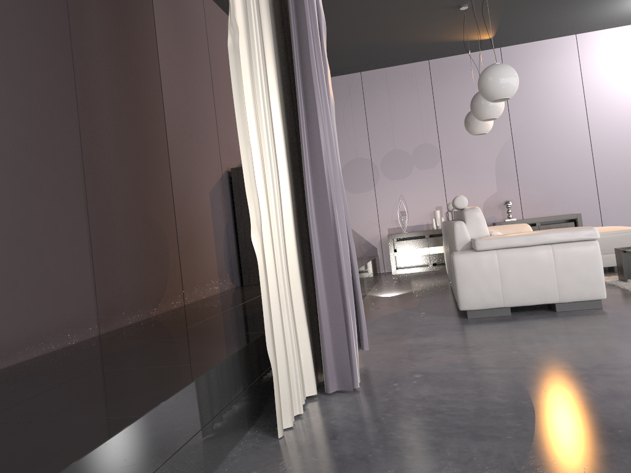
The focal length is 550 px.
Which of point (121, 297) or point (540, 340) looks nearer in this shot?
point (540, 340)

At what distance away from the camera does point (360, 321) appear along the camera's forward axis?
2.87 metres

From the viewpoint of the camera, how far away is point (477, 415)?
191cm

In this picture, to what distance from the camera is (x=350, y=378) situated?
233 centimetres

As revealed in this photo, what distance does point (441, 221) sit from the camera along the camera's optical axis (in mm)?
7584

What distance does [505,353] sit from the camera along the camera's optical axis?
8.87 feet

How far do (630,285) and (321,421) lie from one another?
10.7 ft

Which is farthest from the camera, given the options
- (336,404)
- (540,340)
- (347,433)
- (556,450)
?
(540,340)

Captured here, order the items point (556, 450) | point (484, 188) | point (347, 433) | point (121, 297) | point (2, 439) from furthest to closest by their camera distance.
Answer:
point (484, 188), point (121, 297), point (347, 433), point (556, 450), point (2, 439)

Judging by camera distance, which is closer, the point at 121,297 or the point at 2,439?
the point at 2,439

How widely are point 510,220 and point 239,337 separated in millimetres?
6106

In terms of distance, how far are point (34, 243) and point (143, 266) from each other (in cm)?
94

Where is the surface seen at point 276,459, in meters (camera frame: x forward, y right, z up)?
(1.74, -0.12, -0.79)

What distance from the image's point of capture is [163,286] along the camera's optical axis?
3578mm

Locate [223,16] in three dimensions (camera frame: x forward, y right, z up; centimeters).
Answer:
(541, -91, 192)

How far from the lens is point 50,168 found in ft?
8.66

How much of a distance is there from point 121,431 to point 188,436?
35 centimetres

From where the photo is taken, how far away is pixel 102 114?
313cm

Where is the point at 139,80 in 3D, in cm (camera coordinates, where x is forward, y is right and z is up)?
(360, -116, 85)

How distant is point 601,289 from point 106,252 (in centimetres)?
304

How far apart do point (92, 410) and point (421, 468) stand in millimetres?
920

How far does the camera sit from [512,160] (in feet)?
25.1
